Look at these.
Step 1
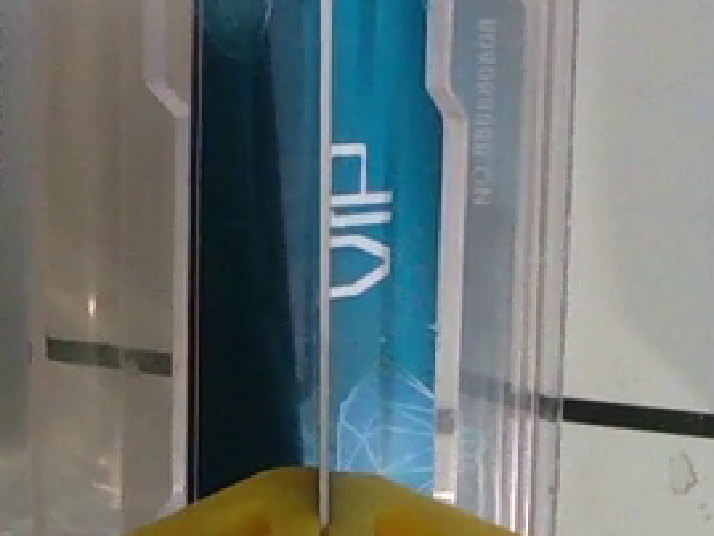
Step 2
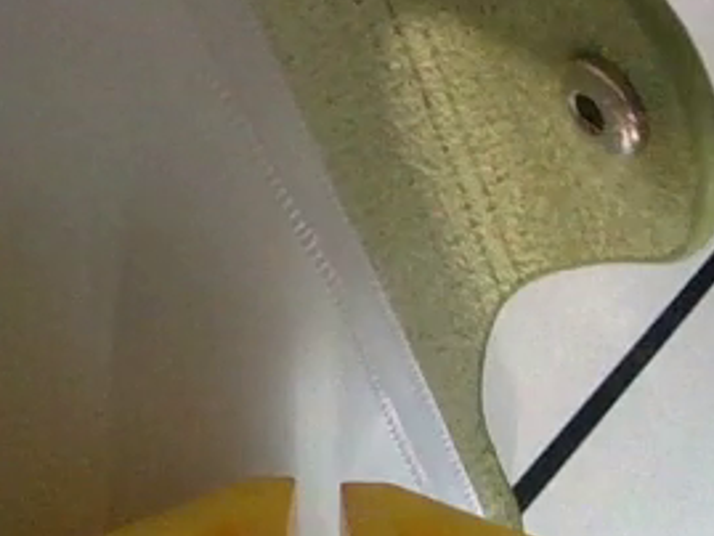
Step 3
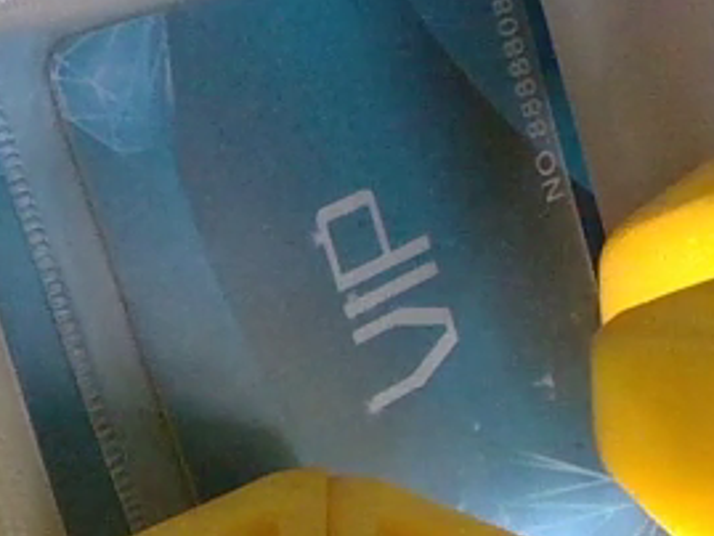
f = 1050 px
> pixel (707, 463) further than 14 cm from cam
No
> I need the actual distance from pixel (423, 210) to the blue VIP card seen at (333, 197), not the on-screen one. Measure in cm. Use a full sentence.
Measured point to point, pixel (423, 210) and the blue VIP card seen at (333, 197) are 1.0 cm apart.
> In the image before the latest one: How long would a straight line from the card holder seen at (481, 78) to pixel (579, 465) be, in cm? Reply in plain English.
Straight-line distance, the card holder seen at (481, 78) to pixel (579, 465): 5.5 cm.
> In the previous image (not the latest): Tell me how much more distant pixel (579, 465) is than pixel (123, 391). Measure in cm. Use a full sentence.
The distance from the camera to pixel (579, 465) exceeds that to pixel (123, 391) by 4.4 cm.
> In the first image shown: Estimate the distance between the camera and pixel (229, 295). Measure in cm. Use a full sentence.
From the lens, pixel (229, 295) is about 12.4 cm away.
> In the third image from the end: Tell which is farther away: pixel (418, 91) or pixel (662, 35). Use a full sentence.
Between pixel (418, 91) and pixel (662, 35), the greater distance from the camera belongs to pixel (662, 35).
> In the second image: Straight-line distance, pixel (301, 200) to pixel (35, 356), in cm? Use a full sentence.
As the crow flies, pixel (301, 200) to pixel (35, 356) is 2.9 cm.
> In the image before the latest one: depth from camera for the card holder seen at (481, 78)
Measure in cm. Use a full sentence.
The z-distance from the camera to the card holder seen at (481, 78) is 10.6 cm.
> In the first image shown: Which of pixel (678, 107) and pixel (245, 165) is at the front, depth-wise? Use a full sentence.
Of pixel (678, 107) and pixel (245, 165), the camera is closer to pixel (245, 165).
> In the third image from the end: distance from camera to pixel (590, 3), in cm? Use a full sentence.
The distance from the camera to pixel (590, 3) is 15.9 cm.
